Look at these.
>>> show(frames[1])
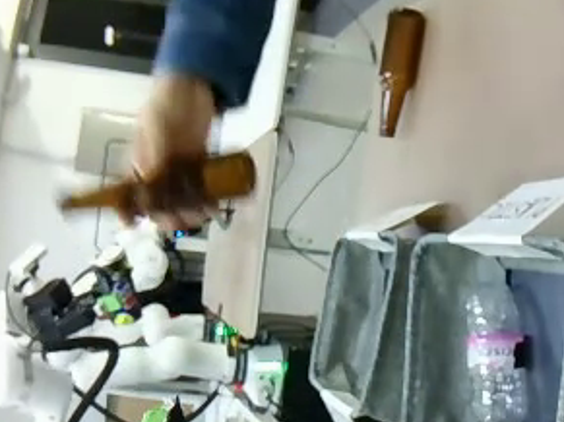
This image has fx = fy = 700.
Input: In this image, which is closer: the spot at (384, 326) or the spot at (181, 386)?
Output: spot at (384, 326)
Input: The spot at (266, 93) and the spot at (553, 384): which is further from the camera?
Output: spot at (266, 93)
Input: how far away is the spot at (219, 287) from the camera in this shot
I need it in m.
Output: 2.57
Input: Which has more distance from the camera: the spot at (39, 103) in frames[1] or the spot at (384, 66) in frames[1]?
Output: spot at (39, 103) in frames[1]
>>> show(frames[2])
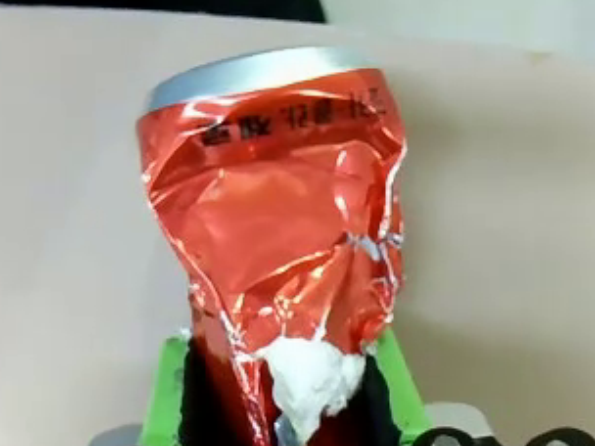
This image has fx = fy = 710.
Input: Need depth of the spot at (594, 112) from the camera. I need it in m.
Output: 0.17
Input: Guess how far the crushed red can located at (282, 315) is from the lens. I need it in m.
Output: 0.12
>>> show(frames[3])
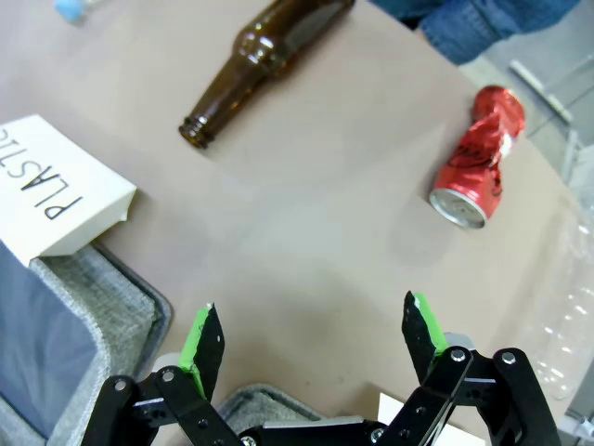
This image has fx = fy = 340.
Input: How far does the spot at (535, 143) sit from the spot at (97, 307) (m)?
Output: 1.80
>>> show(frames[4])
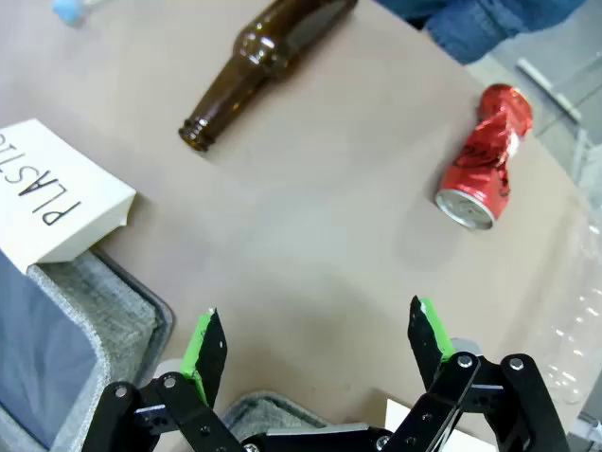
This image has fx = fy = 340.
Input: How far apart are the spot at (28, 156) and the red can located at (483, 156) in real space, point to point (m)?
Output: 0.33
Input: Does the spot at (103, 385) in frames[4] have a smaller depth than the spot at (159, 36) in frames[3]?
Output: Yes
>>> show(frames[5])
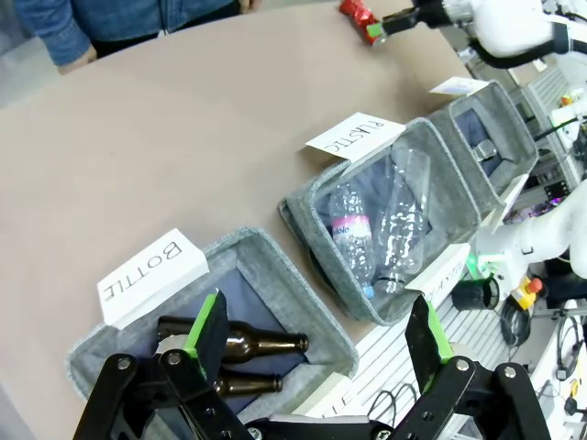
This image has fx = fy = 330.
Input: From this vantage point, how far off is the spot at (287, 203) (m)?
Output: 0.47
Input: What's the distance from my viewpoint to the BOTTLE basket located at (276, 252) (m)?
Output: 0.37
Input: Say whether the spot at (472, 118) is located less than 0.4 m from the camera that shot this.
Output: No
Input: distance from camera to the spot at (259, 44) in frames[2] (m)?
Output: 0.18
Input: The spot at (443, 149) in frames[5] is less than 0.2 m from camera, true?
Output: No
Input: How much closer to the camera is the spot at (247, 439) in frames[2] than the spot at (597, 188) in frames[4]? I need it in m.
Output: 1.14
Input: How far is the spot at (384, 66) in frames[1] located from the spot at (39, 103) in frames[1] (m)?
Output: 5.28
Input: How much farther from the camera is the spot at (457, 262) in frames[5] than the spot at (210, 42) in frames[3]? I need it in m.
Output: 0.21
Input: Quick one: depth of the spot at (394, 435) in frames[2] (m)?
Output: 0.12
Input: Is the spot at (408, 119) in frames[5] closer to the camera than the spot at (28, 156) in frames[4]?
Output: No
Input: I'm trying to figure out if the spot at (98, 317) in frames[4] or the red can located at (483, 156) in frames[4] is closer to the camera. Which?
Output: spot at (98, 317) in frames[4]
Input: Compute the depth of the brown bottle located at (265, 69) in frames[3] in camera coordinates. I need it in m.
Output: 0.23
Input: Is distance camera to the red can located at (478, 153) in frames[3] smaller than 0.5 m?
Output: Yes
